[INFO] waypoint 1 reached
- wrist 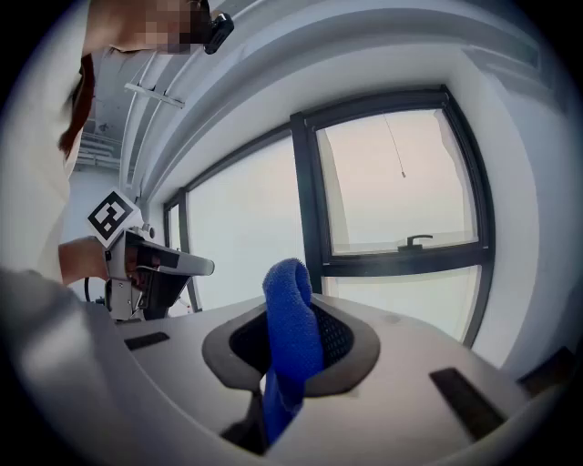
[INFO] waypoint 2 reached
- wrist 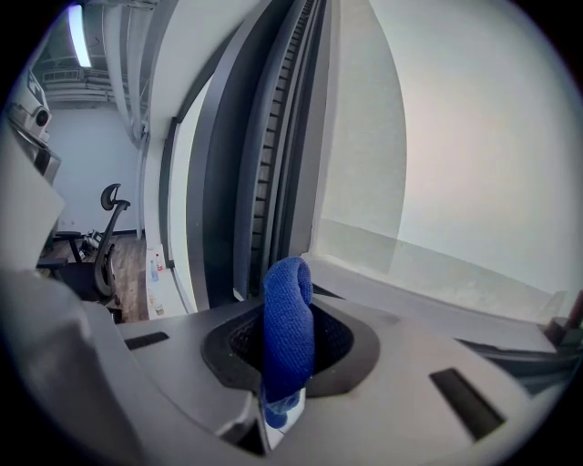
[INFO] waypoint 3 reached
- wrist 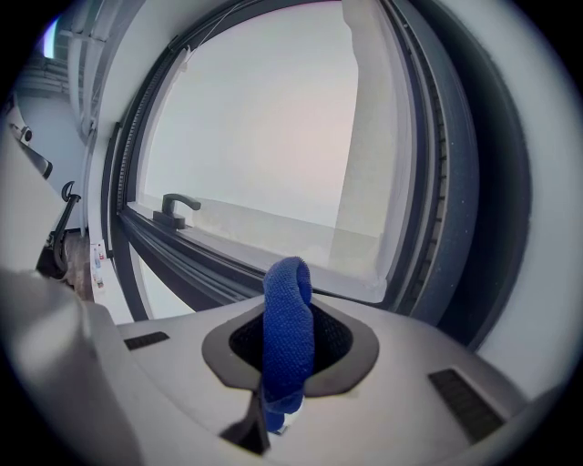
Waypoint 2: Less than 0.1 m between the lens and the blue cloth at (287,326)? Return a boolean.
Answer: True
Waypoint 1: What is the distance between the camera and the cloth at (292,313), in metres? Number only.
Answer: 0.068
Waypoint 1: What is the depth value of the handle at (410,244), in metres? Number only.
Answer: 0.524
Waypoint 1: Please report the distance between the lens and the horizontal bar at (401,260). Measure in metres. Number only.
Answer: 0.510
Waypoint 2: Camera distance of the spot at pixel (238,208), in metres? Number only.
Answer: 0.116
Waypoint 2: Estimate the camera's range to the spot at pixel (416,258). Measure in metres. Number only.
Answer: 0.103
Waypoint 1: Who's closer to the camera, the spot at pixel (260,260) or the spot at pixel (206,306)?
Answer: spot at pixel (260,260)
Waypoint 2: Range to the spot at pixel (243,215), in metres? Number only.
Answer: 0.110
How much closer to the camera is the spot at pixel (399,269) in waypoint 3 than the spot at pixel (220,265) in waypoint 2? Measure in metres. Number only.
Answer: 0.031
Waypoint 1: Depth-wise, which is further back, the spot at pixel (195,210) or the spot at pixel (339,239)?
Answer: spot at pixel (195,210)
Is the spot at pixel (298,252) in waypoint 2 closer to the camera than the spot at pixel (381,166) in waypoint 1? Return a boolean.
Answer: True
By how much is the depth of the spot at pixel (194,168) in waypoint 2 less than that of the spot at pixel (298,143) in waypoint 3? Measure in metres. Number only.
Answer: 0.037
